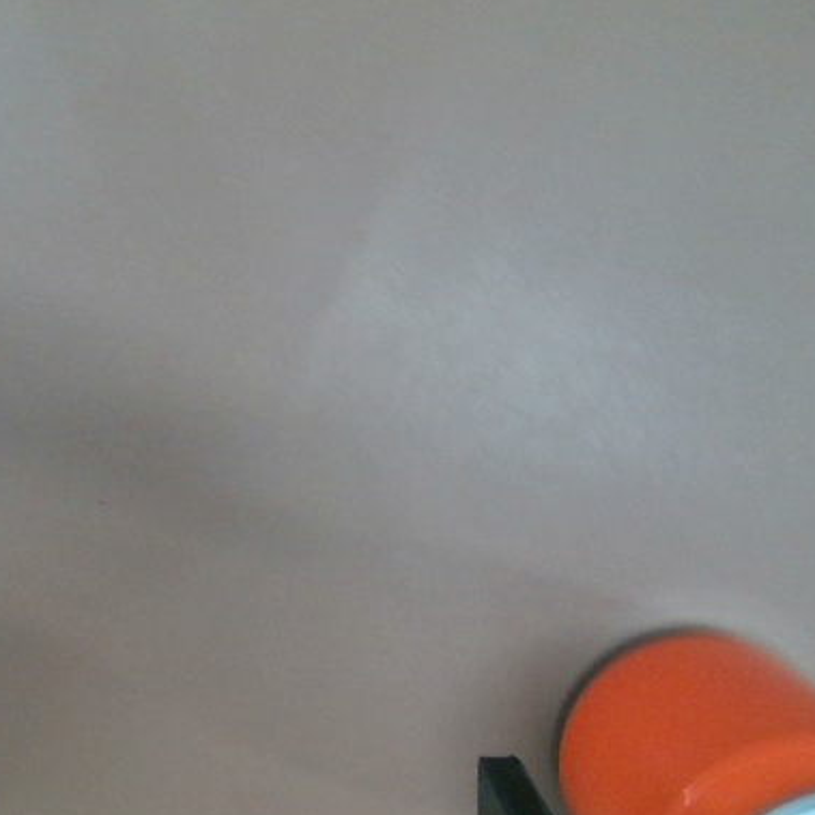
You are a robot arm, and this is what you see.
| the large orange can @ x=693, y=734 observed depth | 45.4 cm |
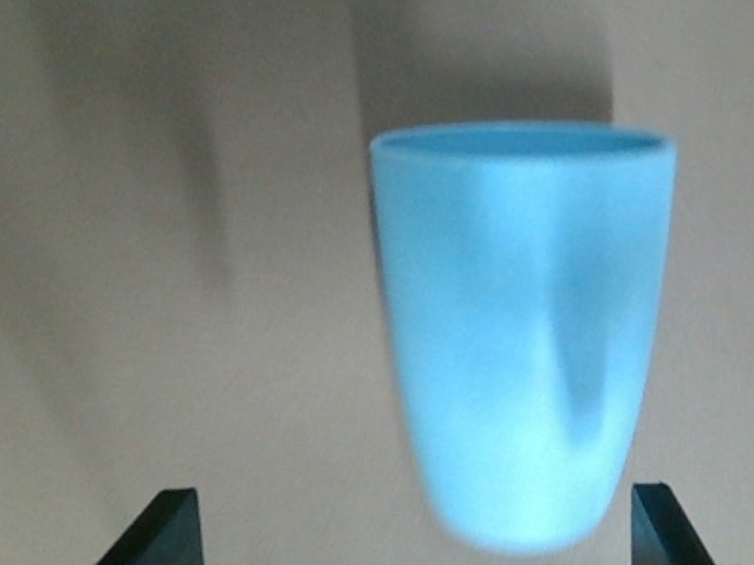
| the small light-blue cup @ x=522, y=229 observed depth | 17.8 cm |
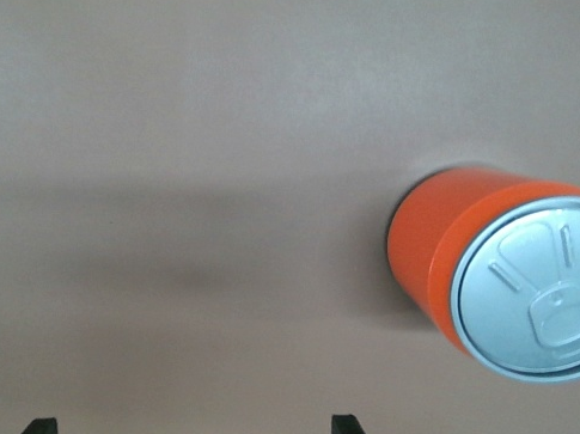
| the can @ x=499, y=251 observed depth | 38.2 cm |
